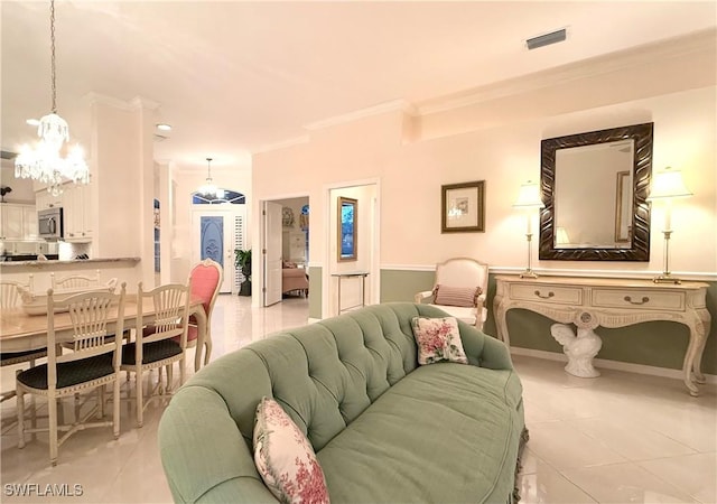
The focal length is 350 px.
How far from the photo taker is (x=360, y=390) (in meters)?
1.61

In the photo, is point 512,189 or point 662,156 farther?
point 512,189

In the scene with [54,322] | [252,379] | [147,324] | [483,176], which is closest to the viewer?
[252,379]

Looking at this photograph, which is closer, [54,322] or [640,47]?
[54,322]

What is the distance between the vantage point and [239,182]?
8352 millimetres

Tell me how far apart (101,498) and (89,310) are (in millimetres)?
989

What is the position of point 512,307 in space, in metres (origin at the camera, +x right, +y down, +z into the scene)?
(1.50, 0.54, 3.39)

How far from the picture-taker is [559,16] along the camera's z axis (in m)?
2.79

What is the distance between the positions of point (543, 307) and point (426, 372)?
5.86ft

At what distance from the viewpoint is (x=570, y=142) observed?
3.45m

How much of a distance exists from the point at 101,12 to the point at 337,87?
2.21 metres

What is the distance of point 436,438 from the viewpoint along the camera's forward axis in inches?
51.9

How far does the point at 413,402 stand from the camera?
1.61m

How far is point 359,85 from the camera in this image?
4.00 metres

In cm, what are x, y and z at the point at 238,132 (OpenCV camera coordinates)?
(-192, -190, 554)

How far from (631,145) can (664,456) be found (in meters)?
2.58

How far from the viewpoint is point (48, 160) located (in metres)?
2.95

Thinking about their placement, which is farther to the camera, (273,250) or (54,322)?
(273,250)

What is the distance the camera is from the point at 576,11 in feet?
8.96

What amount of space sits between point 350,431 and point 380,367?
0.46 meters

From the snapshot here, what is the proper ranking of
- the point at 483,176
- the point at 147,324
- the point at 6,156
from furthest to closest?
the point at 6,156
the point at 483,176
the point at 147,324

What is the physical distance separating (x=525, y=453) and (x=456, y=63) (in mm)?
3400

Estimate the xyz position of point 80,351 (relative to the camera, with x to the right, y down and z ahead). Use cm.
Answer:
(-166, 59, 207)
